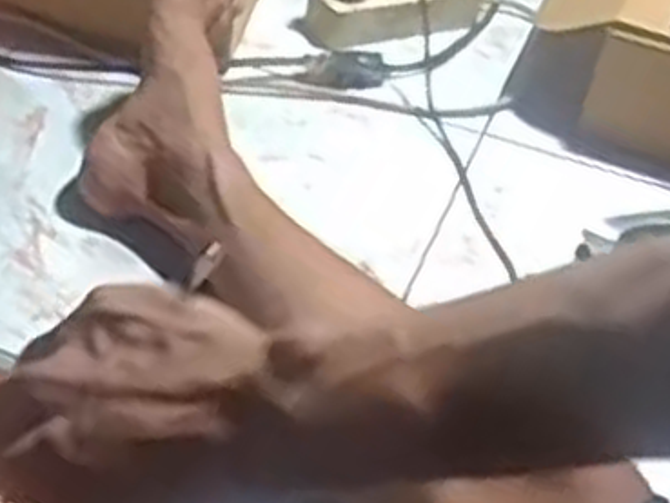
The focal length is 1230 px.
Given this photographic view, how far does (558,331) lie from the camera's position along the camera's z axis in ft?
1.266

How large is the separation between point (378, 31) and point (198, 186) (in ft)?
1.052

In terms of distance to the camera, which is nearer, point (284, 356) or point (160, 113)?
point (284, 356)

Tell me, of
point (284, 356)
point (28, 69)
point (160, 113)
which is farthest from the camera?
point (28, 69)

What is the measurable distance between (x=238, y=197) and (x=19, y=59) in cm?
32.1

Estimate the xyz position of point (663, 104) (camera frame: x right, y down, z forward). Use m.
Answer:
(0.250, -0.114, 1.002)

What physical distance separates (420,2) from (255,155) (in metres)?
0.225

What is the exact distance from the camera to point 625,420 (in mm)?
395

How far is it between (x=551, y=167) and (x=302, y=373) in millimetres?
657

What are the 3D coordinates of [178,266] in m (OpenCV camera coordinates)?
(-0.108, 0.010, 0.854)

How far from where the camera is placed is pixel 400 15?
109.7cm

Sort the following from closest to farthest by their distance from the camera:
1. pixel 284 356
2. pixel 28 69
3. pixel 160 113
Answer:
pixel 284 356
pixel 160 113
pixel 28 69

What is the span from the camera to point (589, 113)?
1.034 metres

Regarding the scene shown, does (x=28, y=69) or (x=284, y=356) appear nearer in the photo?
(x=284, y=356)

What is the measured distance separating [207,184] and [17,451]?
458mm

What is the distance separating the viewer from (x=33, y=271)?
83.8 cm

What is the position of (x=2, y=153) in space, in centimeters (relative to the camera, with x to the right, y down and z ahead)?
(-25.6, -7.6, 92.9)

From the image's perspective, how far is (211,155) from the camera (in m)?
0.846

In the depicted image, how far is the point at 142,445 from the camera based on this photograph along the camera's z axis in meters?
0.401

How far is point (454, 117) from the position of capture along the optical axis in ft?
3.423

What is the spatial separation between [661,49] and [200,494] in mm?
680

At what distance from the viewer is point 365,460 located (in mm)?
405
